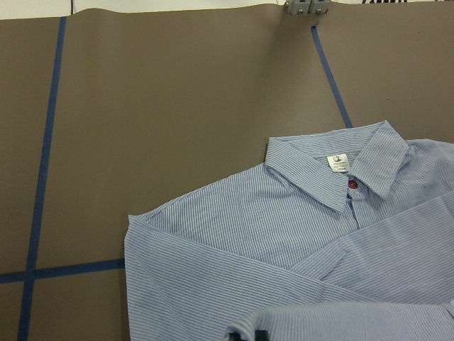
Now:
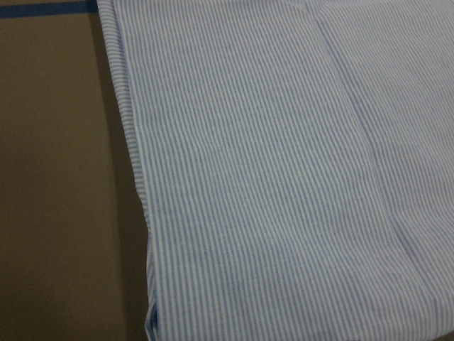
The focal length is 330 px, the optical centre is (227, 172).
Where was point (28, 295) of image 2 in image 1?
out of view
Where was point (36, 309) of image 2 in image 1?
out of view
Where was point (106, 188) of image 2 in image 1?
out of view
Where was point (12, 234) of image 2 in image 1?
out of view
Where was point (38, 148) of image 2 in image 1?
out of view
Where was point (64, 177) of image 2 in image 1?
out of view
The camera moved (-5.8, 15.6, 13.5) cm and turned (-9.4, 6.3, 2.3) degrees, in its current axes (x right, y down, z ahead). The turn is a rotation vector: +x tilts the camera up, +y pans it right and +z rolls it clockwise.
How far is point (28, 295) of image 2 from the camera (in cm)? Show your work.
In image 1: out of view, so can't triangulate
Depth by eye ≈ 15.5 cm
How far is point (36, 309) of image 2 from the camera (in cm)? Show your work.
In image 1: out of view, so can't triangulate
Depth by eye ≈ 15.4 cm
